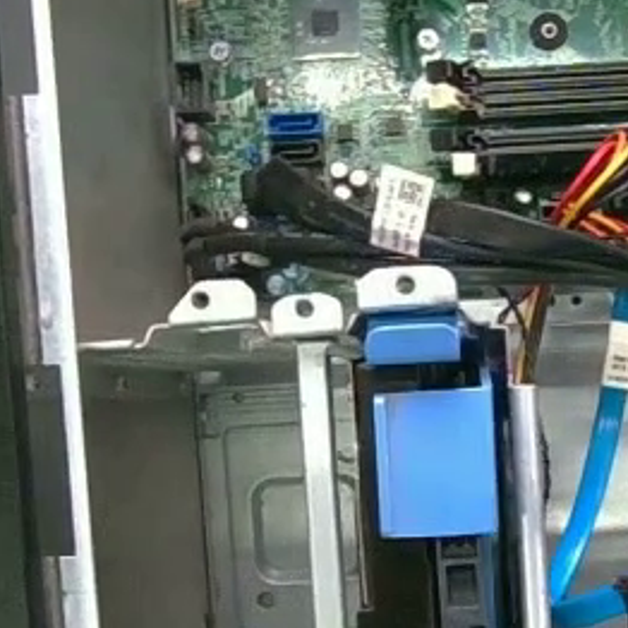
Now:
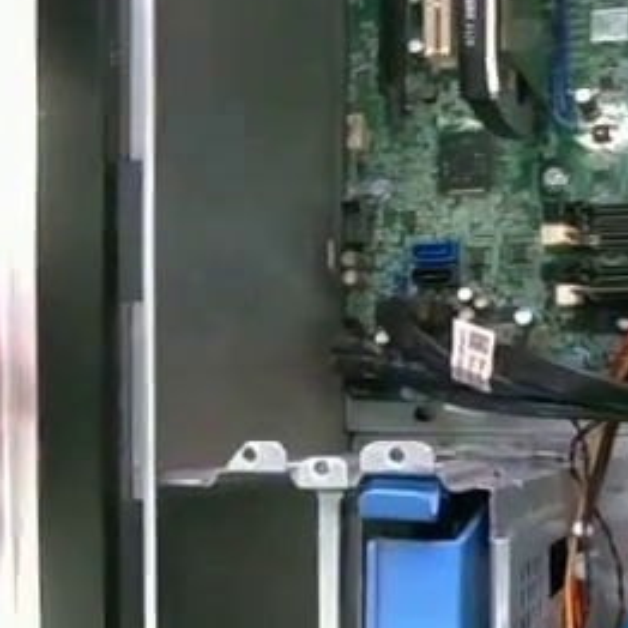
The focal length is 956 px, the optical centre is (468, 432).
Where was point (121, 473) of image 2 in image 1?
[23, 328]
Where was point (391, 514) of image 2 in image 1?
[408, 356]
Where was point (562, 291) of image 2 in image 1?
[459, 159]
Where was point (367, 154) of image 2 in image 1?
[201, 12]
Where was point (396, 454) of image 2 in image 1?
[404, 283]
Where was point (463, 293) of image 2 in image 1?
[336, 169]
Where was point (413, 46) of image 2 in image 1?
out of view
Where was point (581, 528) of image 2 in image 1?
hidden
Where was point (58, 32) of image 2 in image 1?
out of view
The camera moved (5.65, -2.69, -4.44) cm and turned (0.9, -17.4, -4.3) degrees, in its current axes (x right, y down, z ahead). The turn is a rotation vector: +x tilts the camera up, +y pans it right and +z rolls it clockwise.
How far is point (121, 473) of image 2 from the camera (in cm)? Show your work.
In image 1: (23, 328)
Lens distortion: small
Without the rotation = (23, 328) rotated by (-0.9, 17.4, 4.3) degrees = (349, 332)
Disparity in x = 349 - 121 = 228 px
Pixels from centre = 349 - 468 = -119 px
Depth = (focal length · move right - pixels from centre · move ahead) / disparity = (956 · 5.65 - (-119) · (-4.44)) / 228 = (5401.4 - 528.36) / 228 = 4873.04 / 228 = 21.4 cm
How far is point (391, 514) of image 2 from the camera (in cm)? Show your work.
In image 1: (408, 356)
Lens distortion: small
Without the rotation = (408, 356) rotated by (-0.9, 17.4, 4.3) degrees = (708, 376)
Disparity in x = 708 - 391 = 317 px
Pixels from centre = 708 - 468 = 240 px
Depth = (focal length · move right - pixels from centre · move ahead) / disparity = (956 · 5.65 - 240 · (-4.44)) / 317 = (5401.4 - (-1065.6)) / 317 = 6467 / 317 = 20.4 cm
